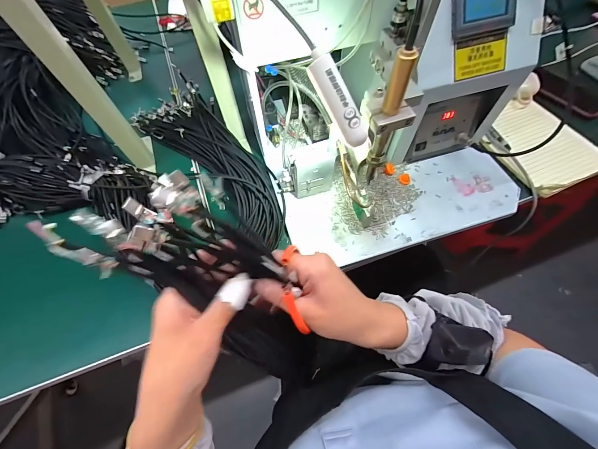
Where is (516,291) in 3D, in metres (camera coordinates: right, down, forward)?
(0.880, 0.273, 1.100)

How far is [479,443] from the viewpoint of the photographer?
18.5 centimetres

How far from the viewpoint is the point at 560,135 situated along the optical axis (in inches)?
18.86

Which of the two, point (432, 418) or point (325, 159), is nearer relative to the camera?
point (432, 418)

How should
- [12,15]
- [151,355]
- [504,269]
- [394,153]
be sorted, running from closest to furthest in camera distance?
1. [151,355]
2. [12,15]
3. [394,153]
4. [504,269]

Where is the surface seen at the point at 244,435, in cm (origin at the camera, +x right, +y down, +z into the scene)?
(-5.9, 22.6, 29.2)

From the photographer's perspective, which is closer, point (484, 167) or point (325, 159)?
point (325, 159)

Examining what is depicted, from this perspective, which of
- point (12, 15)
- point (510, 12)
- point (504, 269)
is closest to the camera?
point (12, 15)

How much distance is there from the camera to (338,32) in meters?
0.351

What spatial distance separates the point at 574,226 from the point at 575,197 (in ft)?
0.345

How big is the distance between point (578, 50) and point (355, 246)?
0.802 meters

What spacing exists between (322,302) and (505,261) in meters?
1.172

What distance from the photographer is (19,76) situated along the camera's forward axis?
1.869 ft

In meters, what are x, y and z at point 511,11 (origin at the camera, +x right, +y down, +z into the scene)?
(0.263, -0.262, 0.335)

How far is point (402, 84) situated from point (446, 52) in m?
0.180

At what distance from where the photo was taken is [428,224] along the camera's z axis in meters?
0.428

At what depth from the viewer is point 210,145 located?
499 millimetres

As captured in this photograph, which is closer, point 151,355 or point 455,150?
point 151,355

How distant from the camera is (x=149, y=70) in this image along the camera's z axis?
0.677 meters

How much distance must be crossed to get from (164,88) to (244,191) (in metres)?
0.442

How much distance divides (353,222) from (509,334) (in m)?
0.233

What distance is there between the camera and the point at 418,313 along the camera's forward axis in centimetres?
26.3

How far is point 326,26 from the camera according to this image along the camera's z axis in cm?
34.9
